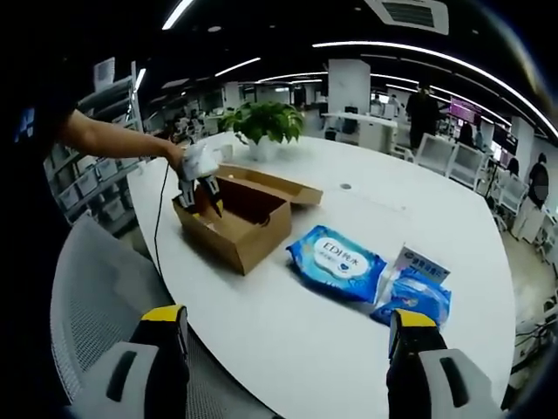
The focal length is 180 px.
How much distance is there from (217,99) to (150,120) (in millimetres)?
2355

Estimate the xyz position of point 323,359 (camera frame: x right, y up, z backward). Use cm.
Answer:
(5.2, -19.7, -21.3)

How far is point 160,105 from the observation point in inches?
153.96

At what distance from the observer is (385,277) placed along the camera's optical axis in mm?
313

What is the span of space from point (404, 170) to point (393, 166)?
66 millimetres

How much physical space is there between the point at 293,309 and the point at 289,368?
0.103m

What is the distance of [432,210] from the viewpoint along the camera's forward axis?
486mm

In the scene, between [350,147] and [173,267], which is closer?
[173,267]

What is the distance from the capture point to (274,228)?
1.201 feet

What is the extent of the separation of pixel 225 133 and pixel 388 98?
5.243m

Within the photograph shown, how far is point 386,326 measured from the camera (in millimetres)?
240

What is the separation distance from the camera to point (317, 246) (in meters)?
0.348

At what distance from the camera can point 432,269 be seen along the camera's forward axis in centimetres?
26.0

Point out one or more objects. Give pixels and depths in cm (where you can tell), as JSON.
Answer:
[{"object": "white table", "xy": [392, 209], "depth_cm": 49.3}, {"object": "small white carton", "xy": [420, 262], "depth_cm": 27.8}, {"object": "smaller blue pack", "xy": [418, 297], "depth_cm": 21.1}, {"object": "potted plant", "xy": [266, 122], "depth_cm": 70.7}, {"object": "grey mesh chair", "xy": [87, 297]}]

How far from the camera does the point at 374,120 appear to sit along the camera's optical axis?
2.554m

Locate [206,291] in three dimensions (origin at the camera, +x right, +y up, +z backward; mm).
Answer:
(-155, -130, -312)

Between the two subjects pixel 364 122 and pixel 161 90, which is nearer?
pixel 364 122

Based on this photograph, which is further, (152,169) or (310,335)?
(152,169)
